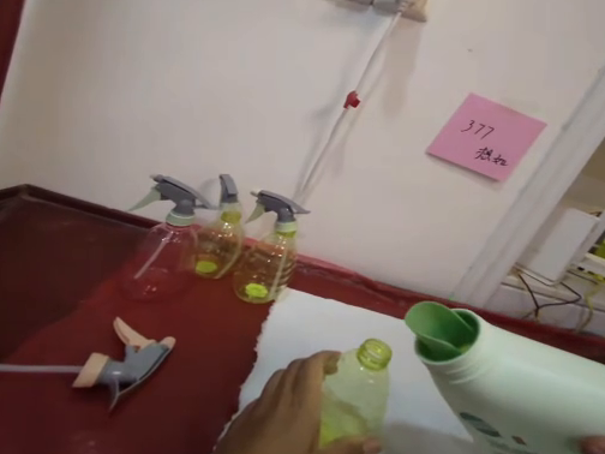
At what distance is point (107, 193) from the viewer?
2.215 ft

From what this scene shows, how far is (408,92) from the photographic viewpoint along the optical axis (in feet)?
1.651

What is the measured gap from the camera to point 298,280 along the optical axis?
0.657 metres

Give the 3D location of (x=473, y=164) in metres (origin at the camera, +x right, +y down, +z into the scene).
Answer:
(0.270, -0.125, 0.556)

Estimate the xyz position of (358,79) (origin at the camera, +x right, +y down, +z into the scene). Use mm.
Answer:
(82, -282, 499)

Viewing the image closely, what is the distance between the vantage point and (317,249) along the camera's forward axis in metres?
0.663

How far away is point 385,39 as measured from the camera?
463mm

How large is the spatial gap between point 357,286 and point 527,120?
0.442 meters

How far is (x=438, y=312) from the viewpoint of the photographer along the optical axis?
0.305 m

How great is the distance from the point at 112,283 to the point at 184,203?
0.582 feet

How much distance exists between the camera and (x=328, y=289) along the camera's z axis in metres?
0.660

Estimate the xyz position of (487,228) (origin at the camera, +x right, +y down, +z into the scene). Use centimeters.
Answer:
(30.8, 0.3, 61.5)

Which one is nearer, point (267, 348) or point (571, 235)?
point (267, 348)

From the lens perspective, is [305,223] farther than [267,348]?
Yes

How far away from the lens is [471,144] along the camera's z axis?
0.538m

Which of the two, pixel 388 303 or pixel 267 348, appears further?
pixel 388 303

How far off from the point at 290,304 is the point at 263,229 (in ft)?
0.577

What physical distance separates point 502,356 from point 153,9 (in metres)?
0.663

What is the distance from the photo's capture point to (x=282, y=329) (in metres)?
0.529

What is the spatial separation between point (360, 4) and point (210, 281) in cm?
55.5

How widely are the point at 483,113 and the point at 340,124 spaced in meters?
0.218
